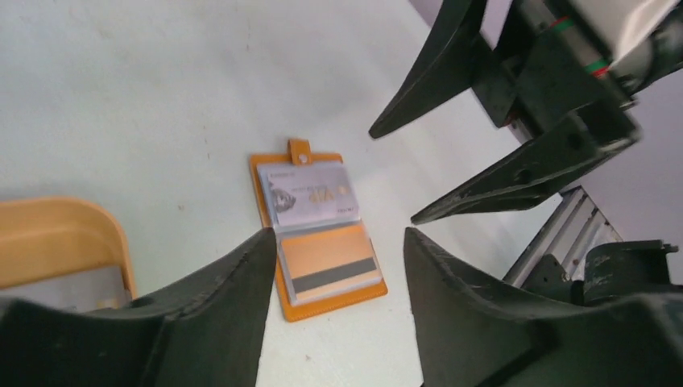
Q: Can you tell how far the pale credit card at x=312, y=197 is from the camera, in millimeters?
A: 333
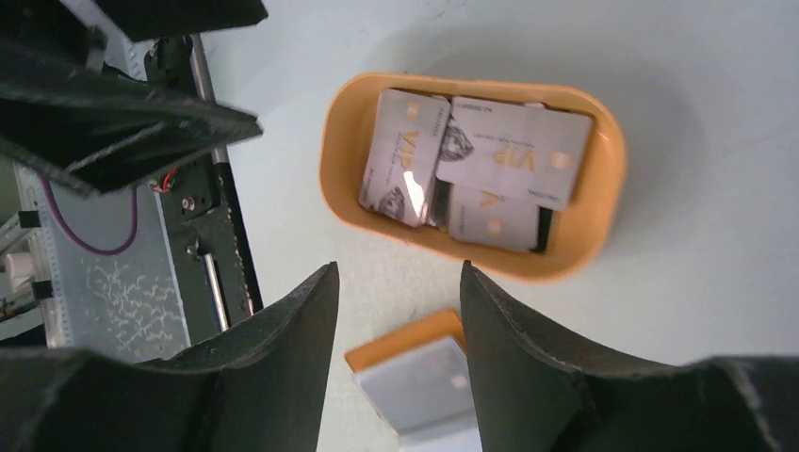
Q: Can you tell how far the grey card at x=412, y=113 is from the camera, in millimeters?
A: 274
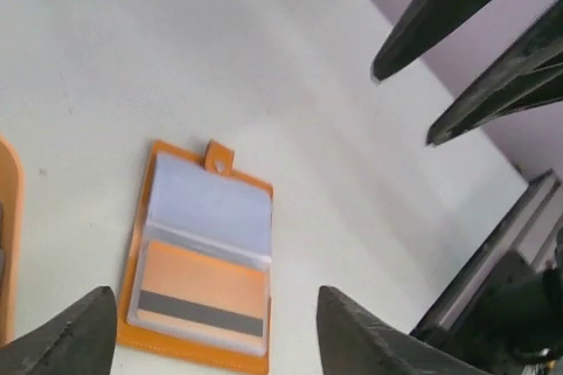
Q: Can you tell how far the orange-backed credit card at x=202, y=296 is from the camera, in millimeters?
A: 323
